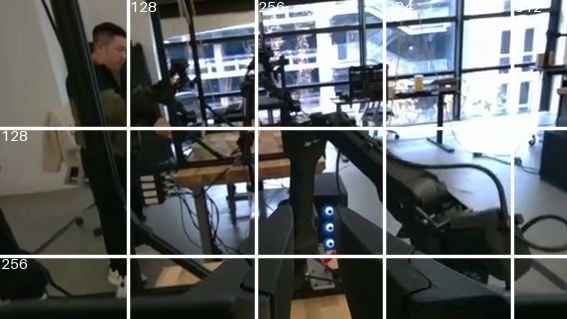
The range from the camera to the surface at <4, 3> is 11.8 ft.
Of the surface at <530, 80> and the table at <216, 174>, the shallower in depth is the table at <216, 174>.
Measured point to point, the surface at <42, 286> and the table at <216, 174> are 3.3 ft apart.
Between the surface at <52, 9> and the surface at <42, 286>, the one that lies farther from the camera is the surface at <42, 286>.
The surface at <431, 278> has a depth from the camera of 0.2 ft.
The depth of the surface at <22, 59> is 12.3 ft.
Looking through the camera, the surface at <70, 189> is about 14.6 ft away.
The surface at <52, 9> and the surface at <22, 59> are 13.3 ft apart.
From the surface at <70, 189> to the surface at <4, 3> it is 7.1 ft.
